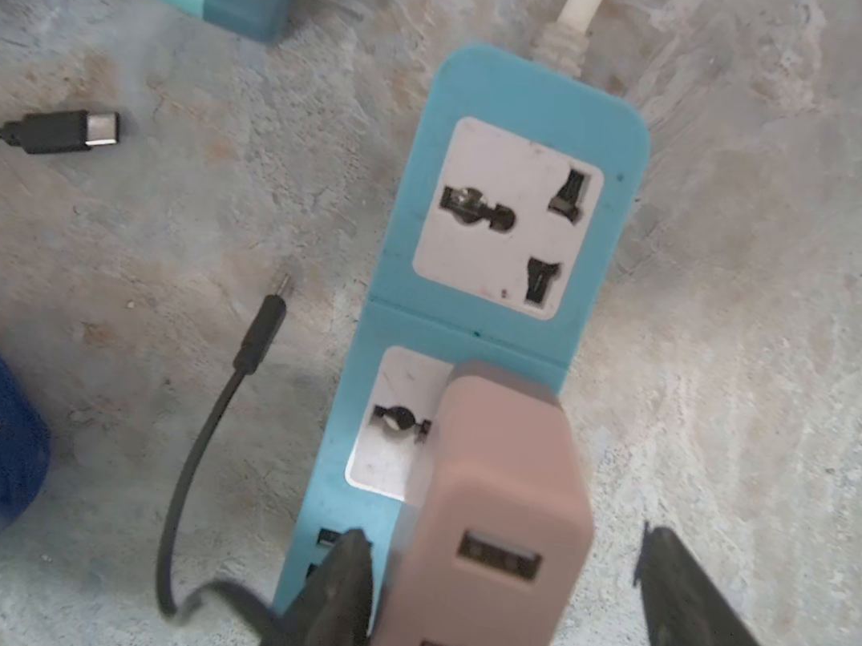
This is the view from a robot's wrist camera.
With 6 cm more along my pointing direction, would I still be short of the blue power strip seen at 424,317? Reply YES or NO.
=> NO
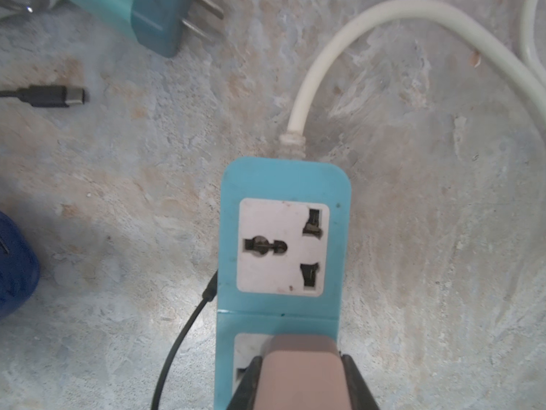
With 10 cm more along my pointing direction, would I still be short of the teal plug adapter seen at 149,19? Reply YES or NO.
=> NO
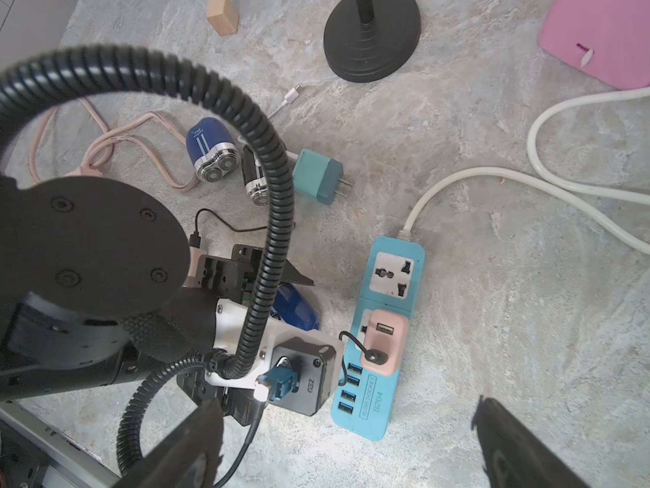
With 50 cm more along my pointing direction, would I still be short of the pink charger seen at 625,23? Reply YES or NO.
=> NO
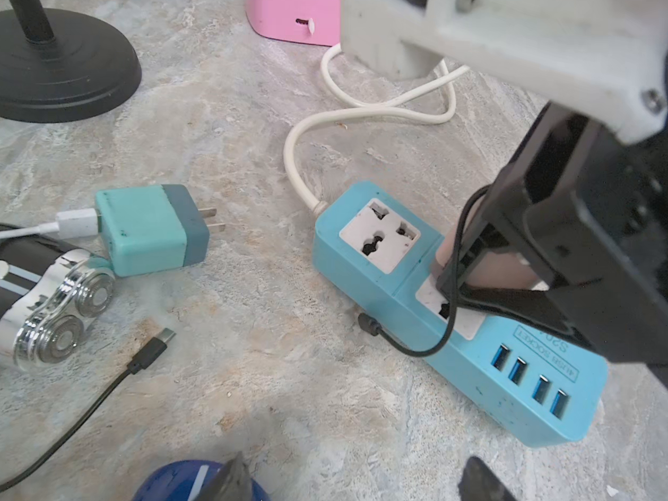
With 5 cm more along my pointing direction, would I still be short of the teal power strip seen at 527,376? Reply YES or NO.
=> YES
